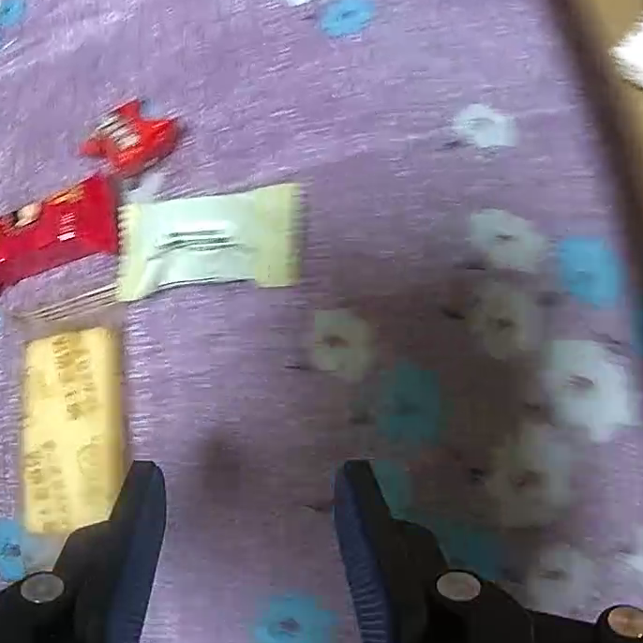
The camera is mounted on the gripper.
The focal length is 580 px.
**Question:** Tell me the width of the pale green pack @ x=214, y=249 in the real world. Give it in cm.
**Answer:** 2.5 centimeters

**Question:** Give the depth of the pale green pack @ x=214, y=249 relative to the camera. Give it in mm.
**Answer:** 165 millimeters

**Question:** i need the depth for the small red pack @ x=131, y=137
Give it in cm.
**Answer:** 19.0 centimeters

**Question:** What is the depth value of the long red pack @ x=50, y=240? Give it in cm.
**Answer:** 18.9 centimeters

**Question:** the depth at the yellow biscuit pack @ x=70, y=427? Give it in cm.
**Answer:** 16.8 centimeters

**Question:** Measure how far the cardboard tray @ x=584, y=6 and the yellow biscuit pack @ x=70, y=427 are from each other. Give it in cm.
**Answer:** 23.1 centimeters

